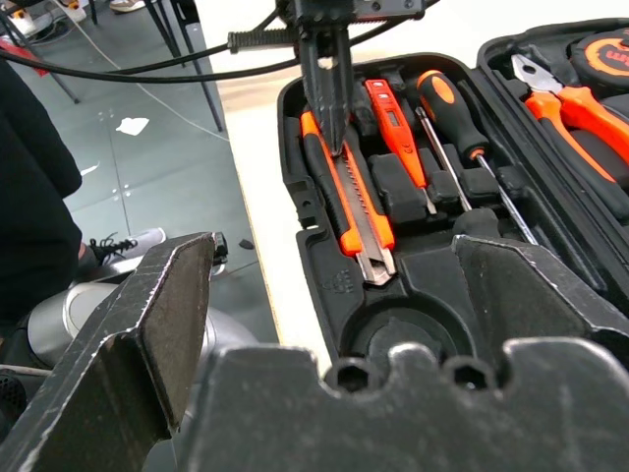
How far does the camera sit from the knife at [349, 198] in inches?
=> 8.8
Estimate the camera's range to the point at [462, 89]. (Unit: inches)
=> 10.7
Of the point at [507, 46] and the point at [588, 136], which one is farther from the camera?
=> point at [507, 46]
